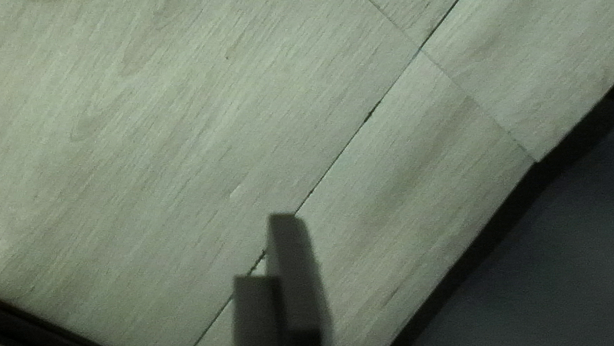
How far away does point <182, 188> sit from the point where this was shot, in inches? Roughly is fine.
Close to 19 in.

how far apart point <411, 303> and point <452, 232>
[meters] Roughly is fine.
roughly 0.07 m

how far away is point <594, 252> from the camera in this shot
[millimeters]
Maybe 659 mm.

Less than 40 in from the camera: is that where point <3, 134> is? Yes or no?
yes

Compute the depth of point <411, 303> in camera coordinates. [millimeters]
Roughly 623 mm from the viewpoint.

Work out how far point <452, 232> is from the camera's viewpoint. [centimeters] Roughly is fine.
Approximately 61 cm.

